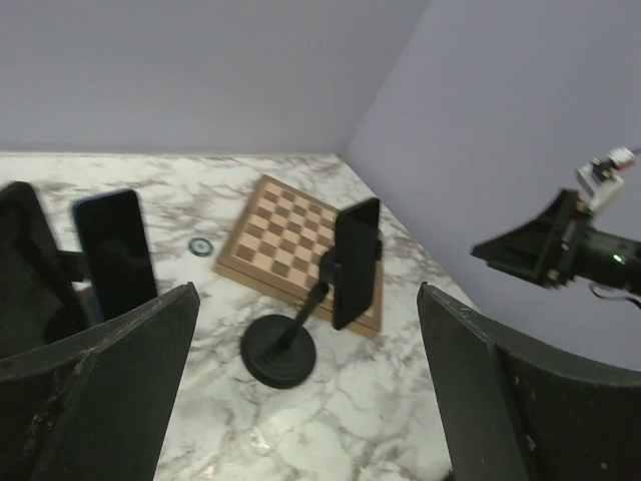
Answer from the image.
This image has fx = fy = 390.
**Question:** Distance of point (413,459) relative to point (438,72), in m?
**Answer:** 0.79 m

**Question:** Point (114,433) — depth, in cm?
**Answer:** 9 cm

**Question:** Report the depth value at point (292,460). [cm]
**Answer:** 46 cm

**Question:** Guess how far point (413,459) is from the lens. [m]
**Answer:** 0.53 m

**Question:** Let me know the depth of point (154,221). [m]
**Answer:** 0.62 m

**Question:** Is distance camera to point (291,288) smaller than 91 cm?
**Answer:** Yes

